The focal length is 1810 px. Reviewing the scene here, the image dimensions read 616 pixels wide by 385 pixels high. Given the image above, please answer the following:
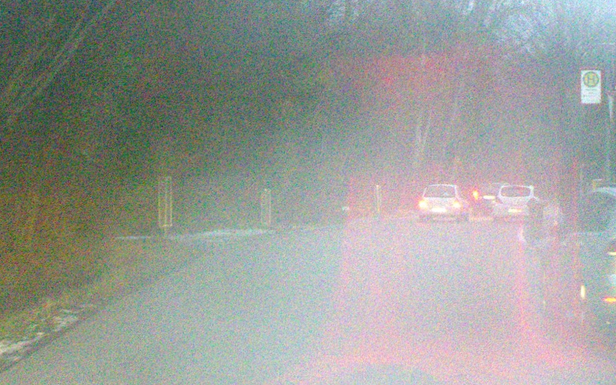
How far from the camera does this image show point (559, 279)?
19.6m

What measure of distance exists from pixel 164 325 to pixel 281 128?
133 feet

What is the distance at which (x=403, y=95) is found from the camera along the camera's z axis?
73559 mm

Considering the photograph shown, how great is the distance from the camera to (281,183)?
5753 cm

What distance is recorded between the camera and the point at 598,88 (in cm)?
3735

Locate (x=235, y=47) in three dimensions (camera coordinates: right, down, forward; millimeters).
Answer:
(-2018, -3994, 50019)

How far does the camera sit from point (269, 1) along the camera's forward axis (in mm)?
52469

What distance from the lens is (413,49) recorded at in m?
78.7

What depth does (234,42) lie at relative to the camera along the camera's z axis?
5381 cm

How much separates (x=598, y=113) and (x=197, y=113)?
15.1 meters

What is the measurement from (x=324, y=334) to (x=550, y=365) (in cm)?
300

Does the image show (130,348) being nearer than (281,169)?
Yes

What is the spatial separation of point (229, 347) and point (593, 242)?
365 cm

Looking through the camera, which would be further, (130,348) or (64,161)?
(64,161)

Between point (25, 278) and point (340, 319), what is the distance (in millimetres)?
11496

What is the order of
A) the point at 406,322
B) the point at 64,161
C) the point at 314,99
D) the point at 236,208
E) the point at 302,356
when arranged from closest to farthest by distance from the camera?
the point at 302,356, the point at 406,322, the point at 64,161, the point at 236,208, the point at 314,99

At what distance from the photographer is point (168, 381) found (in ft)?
41.4

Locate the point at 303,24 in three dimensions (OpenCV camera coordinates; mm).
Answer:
(-127, -4784, 51833)

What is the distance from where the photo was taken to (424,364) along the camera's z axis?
14.0m

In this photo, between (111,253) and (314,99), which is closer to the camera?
(111,253)

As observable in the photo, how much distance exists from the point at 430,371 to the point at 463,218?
5356cm

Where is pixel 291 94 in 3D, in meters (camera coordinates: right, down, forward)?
(-0.52, -3.11, 57.48)

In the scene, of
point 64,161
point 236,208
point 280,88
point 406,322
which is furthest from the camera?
point 280,88
